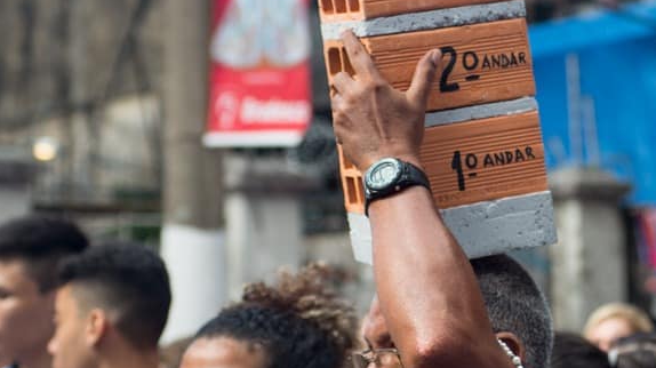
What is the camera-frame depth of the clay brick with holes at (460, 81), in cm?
239.5
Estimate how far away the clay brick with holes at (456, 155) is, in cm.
239.1
